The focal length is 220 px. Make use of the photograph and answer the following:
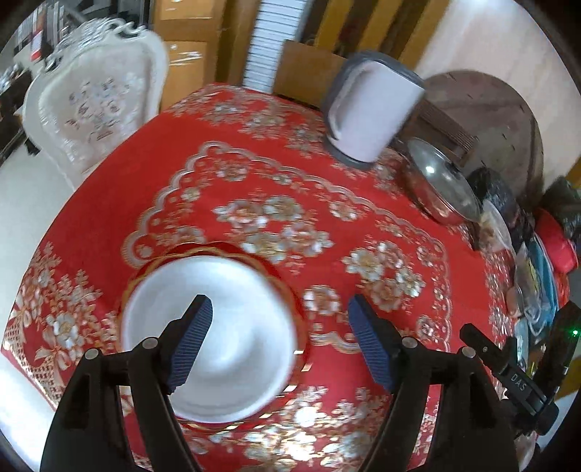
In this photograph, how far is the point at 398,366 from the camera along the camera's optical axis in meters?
0.063

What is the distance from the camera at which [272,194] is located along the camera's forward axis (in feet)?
1.171

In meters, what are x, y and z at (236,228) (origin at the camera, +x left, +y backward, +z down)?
(0.061, -0.309, -0.014)

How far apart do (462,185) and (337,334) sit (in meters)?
0.566

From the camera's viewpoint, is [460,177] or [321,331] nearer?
[321,331]

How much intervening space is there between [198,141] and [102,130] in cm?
44.6

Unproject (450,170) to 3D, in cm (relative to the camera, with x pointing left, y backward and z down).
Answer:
(-41.1, -40.4, -16.2)

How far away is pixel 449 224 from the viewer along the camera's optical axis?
430 millimetres

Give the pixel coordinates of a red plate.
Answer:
(295, 304)

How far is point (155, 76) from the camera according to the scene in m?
0.485

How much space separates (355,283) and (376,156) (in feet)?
0.986

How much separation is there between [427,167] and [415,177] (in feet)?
0.449

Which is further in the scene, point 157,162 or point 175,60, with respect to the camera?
point 175,60

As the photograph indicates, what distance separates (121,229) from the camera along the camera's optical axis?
10.34 inches

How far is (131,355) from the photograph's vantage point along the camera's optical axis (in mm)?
61

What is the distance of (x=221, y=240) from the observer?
29.4 centimetres

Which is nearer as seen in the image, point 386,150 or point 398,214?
point 398,214

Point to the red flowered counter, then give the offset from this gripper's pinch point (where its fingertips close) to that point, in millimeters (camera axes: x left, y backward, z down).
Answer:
(254, 174), offset (43, -239, -144)

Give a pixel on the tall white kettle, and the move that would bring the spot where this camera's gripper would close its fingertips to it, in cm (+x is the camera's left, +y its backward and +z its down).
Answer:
(370, 112), offset (-17.0, -21.5, -27.0)

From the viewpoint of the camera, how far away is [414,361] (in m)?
0.060
